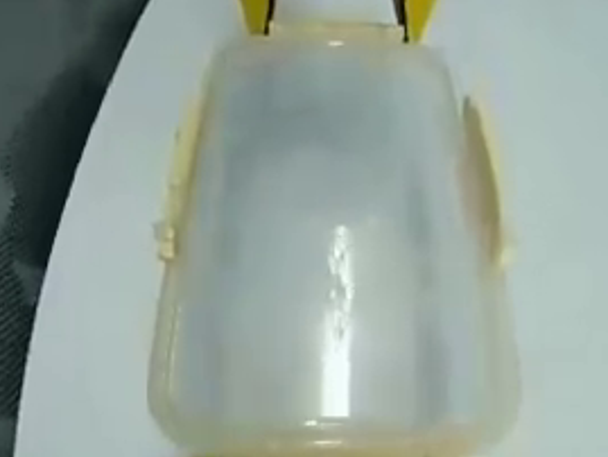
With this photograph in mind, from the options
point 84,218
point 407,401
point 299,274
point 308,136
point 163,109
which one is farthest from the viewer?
point 163,109

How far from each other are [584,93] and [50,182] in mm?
401

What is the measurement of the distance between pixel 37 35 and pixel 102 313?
0.211m

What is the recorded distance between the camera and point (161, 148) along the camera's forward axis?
0.905 ft

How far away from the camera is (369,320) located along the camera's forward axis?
0.181 metres

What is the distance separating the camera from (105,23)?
0.346 metres

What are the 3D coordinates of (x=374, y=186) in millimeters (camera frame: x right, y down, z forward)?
(31, -18, 209)

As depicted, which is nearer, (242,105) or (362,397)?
(362,397)

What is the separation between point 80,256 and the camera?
0.239 metres

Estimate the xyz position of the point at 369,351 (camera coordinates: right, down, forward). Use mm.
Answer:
(24, 47, 175)

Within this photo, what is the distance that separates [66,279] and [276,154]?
13.0 centimetres

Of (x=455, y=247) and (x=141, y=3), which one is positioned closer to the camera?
(x=455, y=247)

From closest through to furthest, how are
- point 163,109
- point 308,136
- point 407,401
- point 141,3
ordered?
point 407,401
point 308,136
point 163,109
point 141,3

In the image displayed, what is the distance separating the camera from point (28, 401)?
198 millimetres

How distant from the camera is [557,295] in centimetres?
23.4

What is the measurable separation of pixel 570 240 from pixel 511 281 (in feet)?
0.174

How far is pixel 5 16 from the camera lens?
25.2 centimetres

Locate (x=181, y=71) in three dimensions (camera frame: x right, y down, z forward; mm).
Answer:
(-85, -108, 310)

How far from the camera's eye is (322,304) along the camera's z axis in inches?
7.28

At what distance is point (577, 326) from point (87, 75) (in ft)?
1.232

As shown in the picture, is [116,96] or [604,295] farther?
[116,96]

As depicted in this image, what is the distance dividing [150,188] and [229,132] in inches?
2.70

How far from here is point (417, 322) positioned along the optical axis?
0.180 metres
